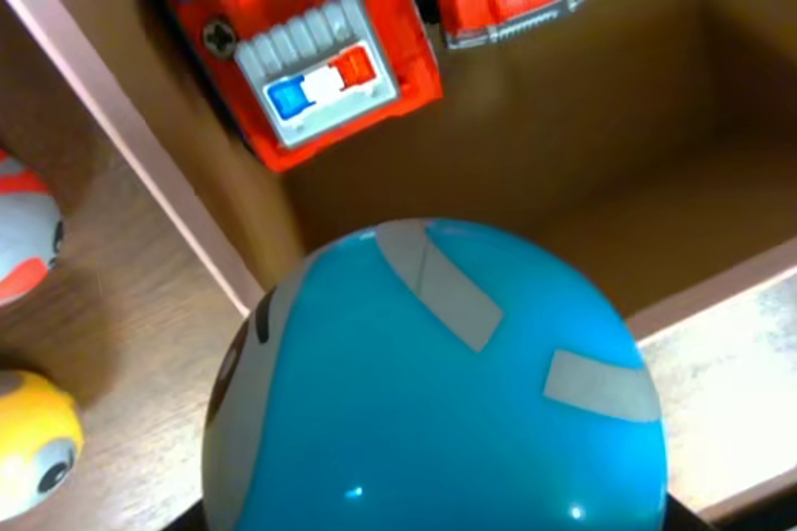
Please find the distance between the yellow ball seen at (16,443) and the gripper's fingertips. (Unit: cm) Round it. Answer: 18 centimetres
vertical distance from gripper axis to the blue ball seen at (433,410) (tool frame), in cm? Round it. Answer: up: 3 centimetres
Along the viewing direction, how far away is the blue ball seen at (433,410), in cm? Round it. Answer: 6 centimetres
